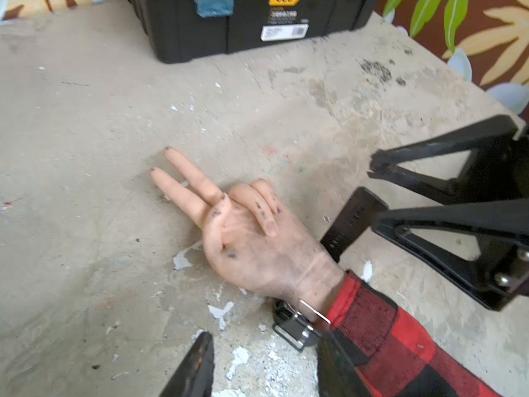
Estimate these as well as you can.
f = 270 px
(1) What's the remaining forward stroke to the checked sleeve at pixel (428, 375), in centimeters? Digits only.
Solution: 4.6
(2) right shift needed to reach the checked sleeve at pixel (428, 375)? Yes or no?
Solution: Yes.
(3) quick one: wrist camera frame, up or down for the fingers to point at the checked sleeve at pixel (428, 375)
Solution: down
